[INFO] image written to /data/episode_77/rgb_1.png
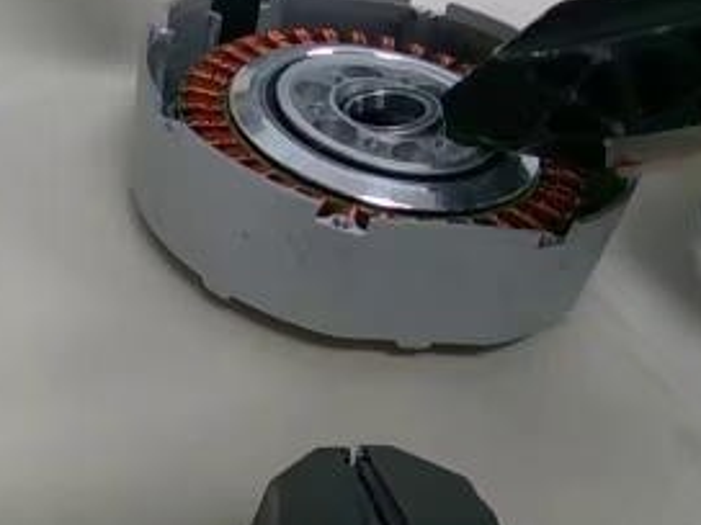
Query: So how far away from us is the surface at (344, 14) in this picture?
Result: 22.2 centimetres.
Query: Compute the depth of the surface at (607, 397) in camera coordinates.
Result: 19.0 centimetres.
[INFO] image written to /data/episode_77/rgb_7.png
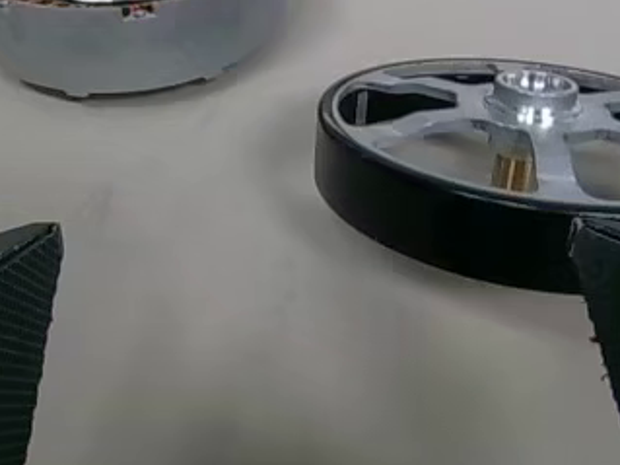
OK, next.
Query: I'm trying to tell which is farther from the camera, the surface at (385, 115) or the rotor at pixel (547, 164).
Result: The surface at (385, 115).
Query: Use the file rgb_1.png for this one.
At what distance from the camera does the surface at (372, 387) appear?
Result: 17.9 centimetres.
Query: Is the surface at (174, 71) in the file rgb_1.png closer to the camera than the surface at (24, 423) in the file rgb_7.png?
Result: No.
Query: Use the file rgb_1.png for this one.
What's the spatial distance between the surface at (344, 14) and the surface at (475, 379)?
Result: 8.6 centimetres.
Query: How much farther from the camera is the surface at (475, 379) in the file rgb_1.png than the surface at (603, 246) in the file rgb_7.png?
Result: 8.8 centimetres.
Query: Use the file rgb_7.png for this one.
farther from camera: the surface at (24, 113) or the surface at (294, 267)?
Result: The surface at (24, 113).
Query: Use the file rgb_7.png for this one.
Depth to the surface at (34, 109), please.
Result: 19.8 centimetres.
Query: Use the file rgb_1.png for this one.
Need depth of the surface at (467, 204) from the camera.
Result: 17.8 centimetres.
